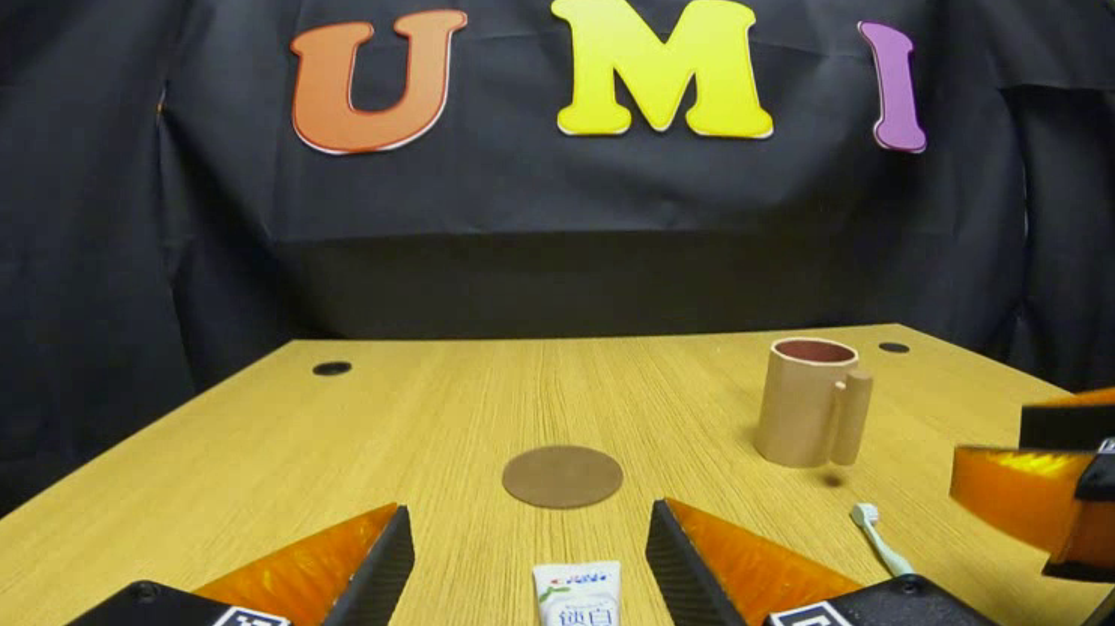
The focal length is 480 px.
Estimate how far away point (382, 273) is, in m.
0.738
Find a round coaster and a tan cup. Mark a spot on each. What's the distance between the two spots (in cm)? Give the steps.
Round coaster: at (558, 478), depth ≈ 34.3 cm
Tan cup: at (818, 388), depth ≈ 31.9 cm
Offset in the image plane ≈ 21.2 cm
Depth offset = 34.3 - 31.9 = 2.4 cm
Total distance = √(offset in the image plane² + depth offset²) = √(21.2² + 2.4²) = 21.3 cm
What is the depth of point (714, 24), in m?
0.697
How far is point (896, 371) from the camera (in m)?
0.506
